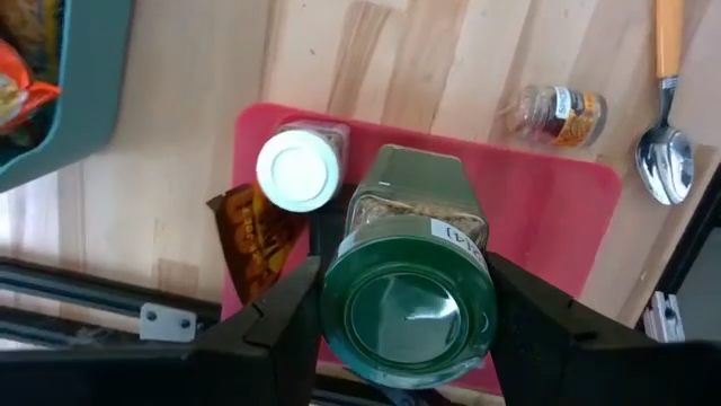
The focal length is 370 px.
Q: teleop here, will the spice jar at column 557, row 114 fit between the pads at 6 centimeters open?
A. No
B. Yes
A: B.
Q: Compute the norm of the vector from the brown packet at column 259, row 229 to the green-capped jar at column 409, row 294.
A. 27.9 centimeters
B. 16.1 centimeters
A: B.
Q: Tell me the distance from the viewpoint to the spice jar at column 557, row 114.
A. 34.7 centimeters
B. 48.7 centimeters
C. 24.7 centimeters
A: C.
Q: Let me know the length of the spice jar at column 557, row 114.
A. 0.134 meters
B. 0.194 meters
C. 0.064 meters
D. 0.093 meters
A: C.
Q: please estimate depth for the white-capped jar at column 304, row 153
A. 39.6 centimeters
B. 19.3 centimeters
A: B.
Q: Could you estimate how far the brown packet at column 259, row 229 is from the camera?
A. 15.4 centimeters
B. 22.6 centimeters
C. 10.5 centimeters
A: B.
